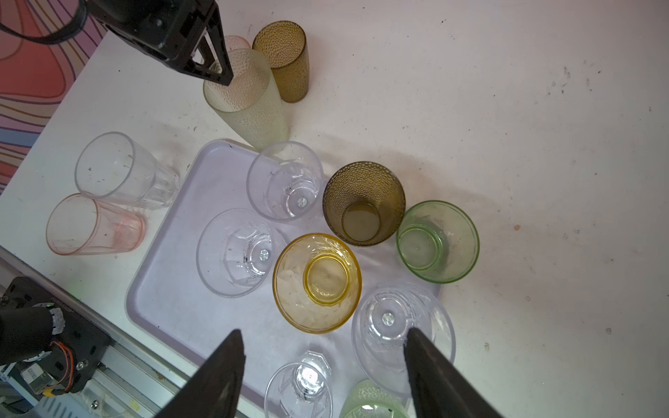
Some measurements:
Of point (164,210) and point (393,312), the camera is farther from point (164,210).
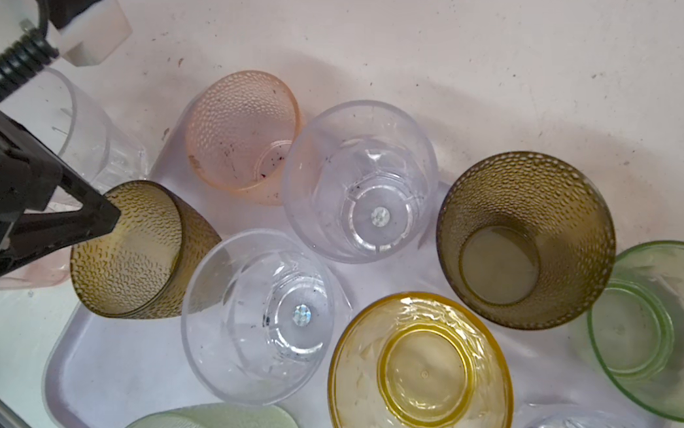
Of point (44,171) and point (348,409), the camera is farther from point (348,409).
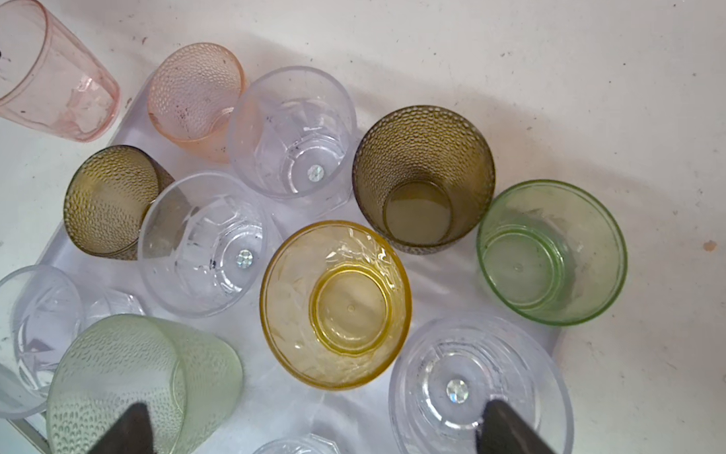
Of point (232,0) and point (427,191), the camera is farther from point (232,0).
